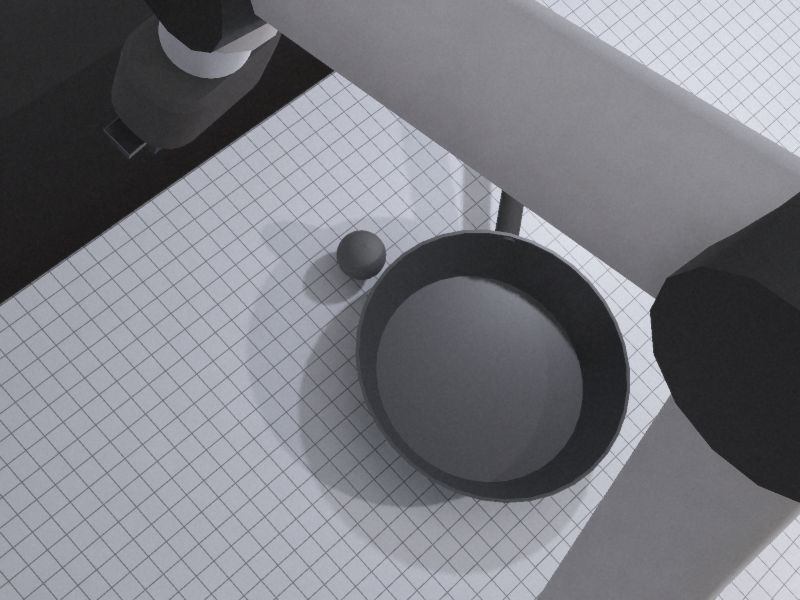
Is the ball @ <361, 255> or the spot at pixel <729, 99> the nearer one?
A. the ball @ <361, 255>
B. the spot at pixel <729, 99>
A.

depth of the pan @ <493, 363>
A. 114.1 cm
B. 161.1 cm
A.

Checking: how far is the spot at pixel <434, 41> from my camera right now?
A. 27.2 cm
B. 49.9 cm
C. 91.4 cm
D. 167.4 cm
B.

How far away from the viewer does the spot at pixel <562, 444> sit?
A. 63.6 cm
B. 112.9 cm
B.

What's the range from the camera to the spot at pixel <179, 243>?
A. 111.5 cm
B. 71.4 cm
A.

Can you tell how far the spot at pixel <348, 521> is from the camera?
A. 191.1 cm
B. 106.3 cm
C. 59.1 cm
B.

